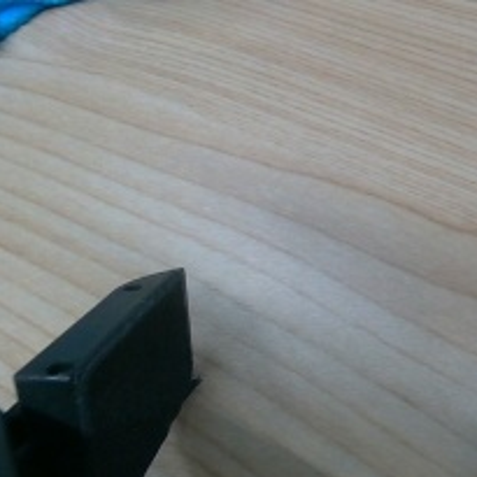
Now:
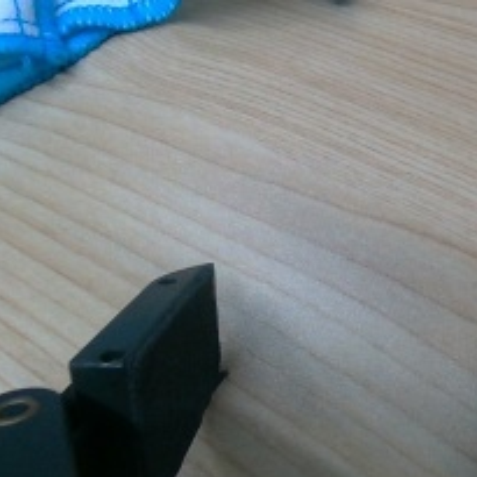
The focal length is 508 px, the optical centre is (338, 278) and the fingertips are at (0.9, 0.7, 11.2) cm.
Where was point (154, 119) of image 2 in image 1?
[86, 90]
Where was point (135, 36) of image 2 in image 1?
[66, 10]
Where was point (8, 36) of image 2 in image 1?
out of view
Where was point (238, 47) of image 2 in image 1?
[170, 17]
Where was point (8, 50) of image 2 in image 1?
out of view
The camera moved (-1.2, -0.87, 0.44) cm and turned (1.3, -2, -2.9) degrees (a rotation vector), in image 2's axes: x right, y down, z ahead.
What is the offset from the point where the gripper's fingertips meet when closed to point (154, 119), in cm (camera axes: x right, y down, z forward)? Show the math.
Match in image 1: (86, 90)
Lens distortion: small
With the camera's turn undone = (86, 90) rotated by (-1.3, 2, 2.9) degrees = (119, 94)
Shift in x = 119 - 154 = -35 px
Pixels from centre = 119 - 338 = -219 px
Depth = (focal length · move right - pixels from centre · move ahead) / shift = (508 · (-1.2) - (-219) · 0.44) / (-35) = (-609.6 - (-96.36)) / (-35) = -513.24 / (-35) = 14.7 cm
Right of the camera = (x - centre x) · depth / focal length = (154 - 338) · 14.7 / 508 = -5.3 cm
Down from the camera = (y - centre y) · depth / focal length = (119 - 278) · 14.7 / 508 = -4.6 cm
From the fingertips = (right, down, depth) - fingertips = (-5.3, -4.6, 14.7) - (0.9, 0.7, 11.2) = (-6.2, -5.3, 3.5) cm
Between the fingers? no
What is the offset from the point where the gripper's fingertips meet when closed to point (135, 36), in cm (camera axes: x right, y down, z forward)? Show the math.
Match in image 1: (66, 10)
Lens distortion: small, but the point shifts too little to triangulate reliably
Depth ≈ 15.6 cm
Right of the camera = (x - centre x) · depth / focal length = (135 - 338) · 15.6 / 508 = -6.2 cm
Down from the camera = (y - centre y) · depth / focal length = (36 - 278) · 15.6 / 508 = -7.4 cm
From the fingertips = (right, down, depth) - fingertips = (-6.2, -7.4, 15.6) - (0.9, 0.7, 11.2) = (-7.1, -8.1, 4.4) cm
Between the fingers? no
